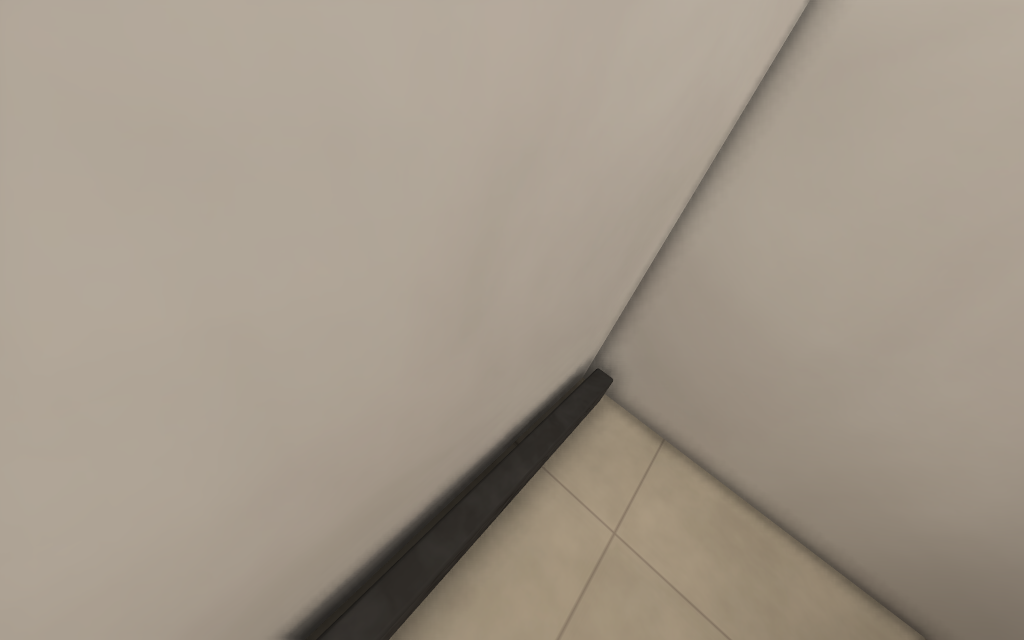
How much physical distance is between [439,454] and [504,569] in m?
0.228

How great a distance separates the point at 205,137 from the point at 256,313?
0.054 metres

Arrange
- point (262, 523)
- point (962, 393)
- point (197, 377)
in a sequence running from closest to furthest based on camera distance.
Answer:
point (197, 377) < point (262, 523) < point (962, 393)

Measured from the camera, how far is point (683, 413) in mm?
678

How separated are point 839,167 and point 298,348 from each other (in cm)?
61.1

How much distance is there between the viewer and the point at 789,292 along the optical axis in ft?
1.704

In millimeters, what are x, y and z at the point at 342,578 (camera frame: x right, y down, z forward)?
(-159, 242, 338)

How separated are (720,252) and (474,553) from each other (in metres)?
0.554

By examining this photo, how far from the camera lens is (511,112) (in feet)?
0.504

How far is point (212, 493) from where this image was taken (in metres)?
0.149

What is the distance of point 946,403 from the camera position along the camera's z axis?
458 millimetres

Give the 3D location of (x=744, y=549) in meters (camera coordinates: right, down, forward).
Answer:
(0.375, 0.370, 0.582)

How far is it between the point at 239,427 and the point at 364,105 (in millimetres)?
126

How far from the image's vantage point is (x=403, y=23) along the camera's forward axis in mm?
101

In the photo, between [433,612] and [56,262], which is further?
[433,612]

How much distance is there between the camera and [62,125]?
6.7cm

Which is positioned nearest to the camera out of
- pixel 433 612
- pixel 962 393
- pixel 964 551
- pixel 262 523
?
pixel 262 523

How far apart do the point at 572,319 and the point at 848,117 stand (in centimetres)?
40.6

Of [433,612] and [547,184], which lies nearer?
[547,184]

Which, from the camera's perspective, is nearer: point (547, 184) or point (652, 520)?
point (547, 184)

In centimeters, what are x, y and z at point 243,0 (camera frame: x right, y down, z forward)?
(-5.6, -6.6, 7.5)

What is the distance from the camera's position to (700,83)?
0.999ft

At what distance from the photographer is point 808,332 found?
521 mm
